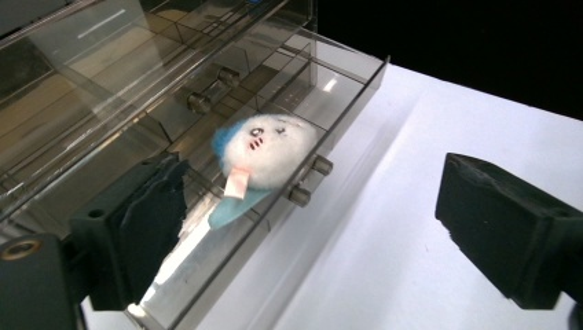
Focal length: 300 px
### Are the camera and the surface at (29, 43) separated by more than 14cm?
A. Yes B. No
A

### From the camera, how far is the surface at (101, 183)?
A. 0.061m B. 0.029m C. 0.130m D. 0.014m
C

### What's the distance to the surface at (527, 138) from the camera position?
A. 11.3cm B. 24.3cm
B

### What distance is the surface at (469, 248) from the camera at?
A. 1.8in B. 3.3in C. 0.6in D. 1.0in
B

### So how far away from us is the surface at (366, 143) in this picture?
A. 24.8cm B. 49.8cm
A

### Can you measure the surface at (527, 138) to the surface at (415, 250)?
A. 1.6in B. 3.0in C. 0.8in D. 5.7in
D

